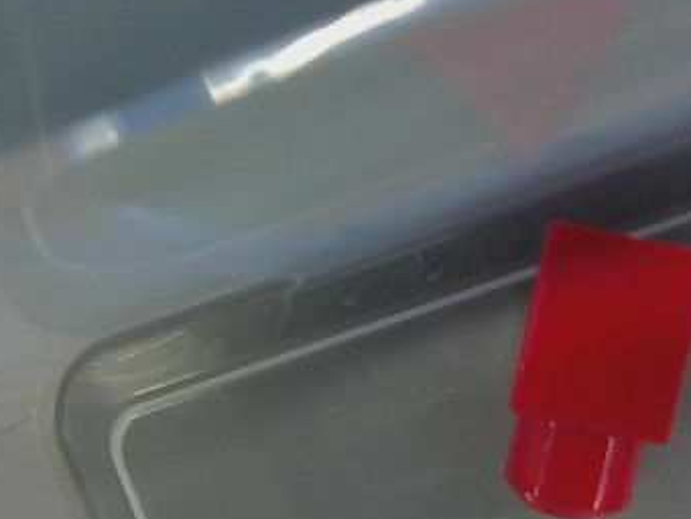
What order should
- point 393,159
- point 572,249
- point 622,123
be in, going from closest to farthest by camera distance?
point 393,159, point 572,249, point 622,123

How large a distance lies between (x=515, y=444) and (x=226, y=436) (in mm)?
73

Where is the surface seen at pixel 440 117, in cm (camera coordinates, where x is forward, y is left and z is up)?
(12.6, -1.3, 1.9)

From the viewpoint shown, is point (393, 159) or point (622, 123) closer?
point (393, 159)

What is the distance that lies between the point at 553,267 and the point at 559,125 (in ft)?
0.088

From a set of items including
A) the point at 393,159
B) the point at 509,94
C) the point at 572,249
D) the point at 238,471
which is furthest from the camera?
the point at 238,471

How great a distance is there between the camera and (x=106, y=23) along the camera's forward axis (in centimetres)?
15.2

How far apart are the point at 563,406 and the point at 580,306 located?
1.9 cm

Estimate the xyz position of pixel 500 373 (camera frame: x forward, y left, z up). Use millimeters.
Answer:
(211, -35, -26)

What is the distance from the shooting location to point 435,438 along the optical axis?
21.4 cm

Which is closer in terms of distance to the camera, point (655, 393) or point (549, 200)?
point (655, 393)

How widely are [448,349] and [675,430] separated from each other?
5.4 cm

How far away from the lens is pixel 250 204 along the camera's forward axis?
5.79 inches

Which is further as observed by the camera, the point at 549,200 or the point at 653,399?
the point at 549,200

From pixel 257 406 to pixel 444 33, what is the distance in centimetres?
15.3

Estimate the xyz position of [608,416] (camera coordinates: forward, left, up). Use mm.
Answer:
(172, -49, -29)

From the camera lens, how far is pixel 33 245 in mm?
121

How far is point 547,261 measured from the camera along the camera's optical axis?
0.174 meters

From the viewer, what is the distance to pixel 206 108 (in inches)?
3.26

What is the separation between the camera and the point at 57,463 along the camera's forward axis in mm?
232

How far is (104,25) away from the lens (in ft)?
0.485

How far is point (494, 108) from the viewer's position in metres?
0.132
